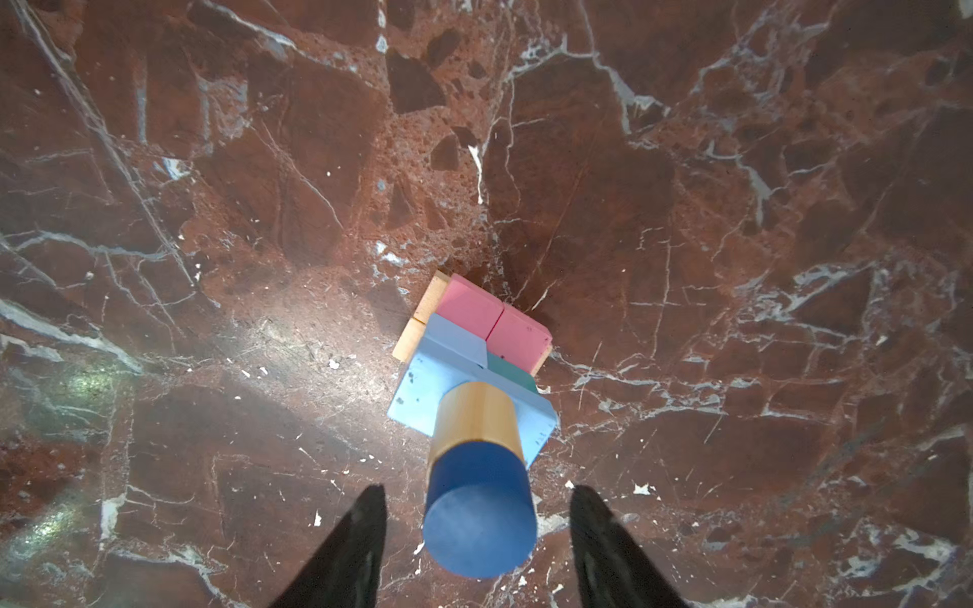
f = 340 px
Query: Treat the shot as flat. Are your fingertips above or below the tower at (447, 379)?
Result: The fingertips appear below the tower at (447, 379) in the shot.
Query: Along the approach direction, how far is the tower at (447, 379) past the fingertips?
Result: The tower at (447, 379): 4.1 cm.
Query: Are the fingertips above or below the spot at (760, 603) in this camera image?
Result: In the camera image, the fingertips are above the spot at (760, 603).
